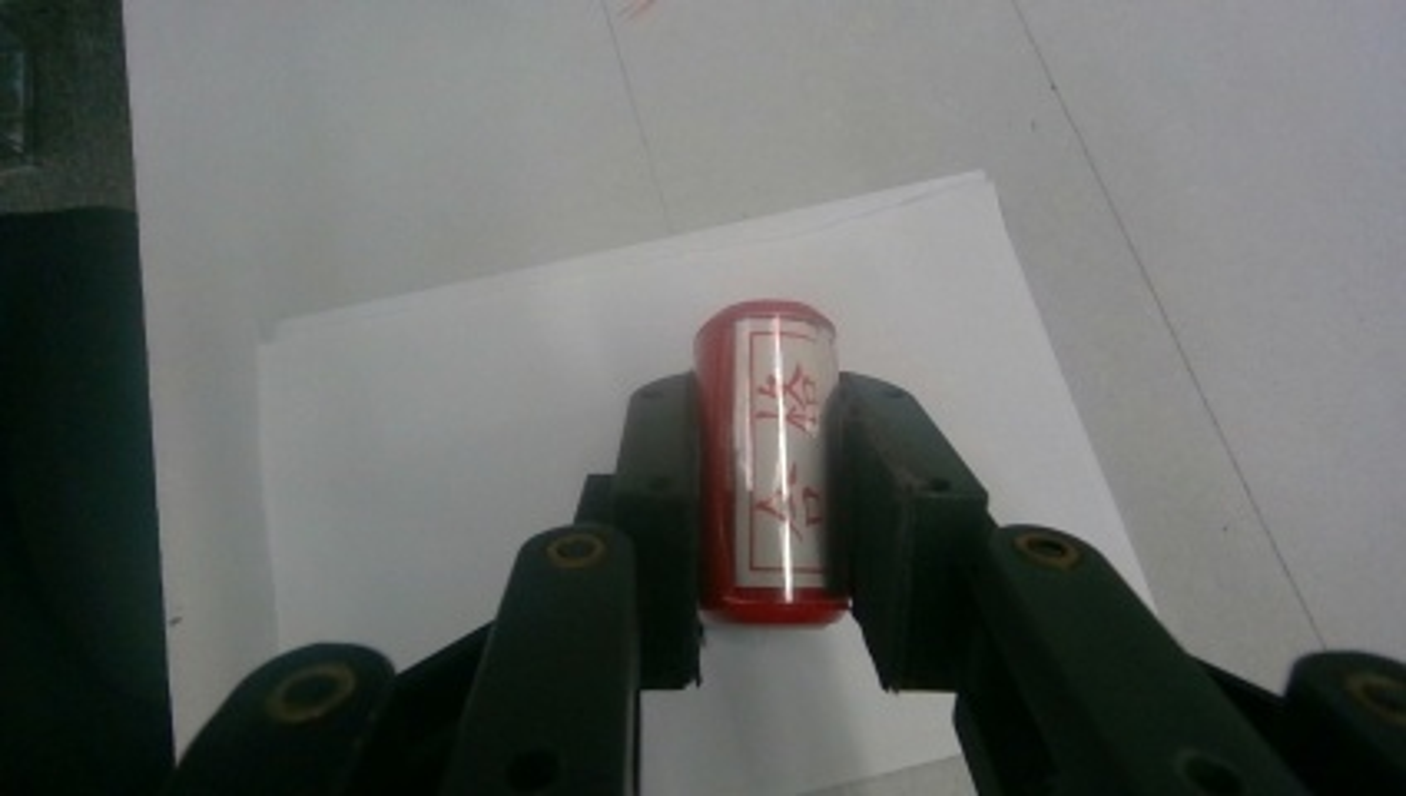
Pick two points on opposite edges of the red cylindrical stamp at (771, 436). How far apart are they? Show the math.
Physical size ~ 4.1 cm
Edges: (769, 303), (774, 621)
Apparent size = sqrt((774 - 769)**2 + (621 - 303)**2) = 318 px
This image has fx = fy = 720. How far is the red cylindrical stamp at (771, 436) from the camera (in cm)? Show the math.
Distance from the camera = focal length * physical size / apparent size = 720 * 4.1 / 318 = 9.3 cm
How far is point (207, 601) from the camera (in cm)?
12.9
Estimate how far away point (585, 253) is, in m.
0.148
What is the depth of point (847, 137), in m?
0.156
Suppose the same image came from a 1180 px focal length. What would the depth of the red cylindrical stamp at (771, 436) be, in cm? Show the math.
Distance from the camera = focal length * physical size / apparent size = 1180 * 4.1 / 318 = 15.2 cm
